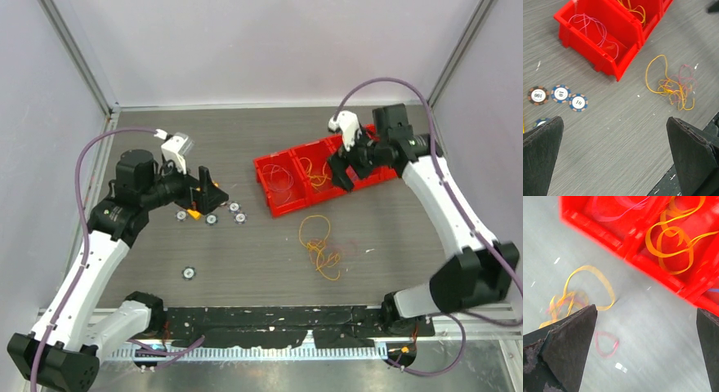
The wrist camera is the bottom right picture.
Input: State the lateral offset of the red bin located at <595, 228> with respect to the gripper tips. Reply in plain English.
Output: Roughly 3in to the left.
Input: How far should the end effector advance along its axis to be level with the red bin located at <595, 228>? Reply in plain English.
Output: 7in in the pointing direction.
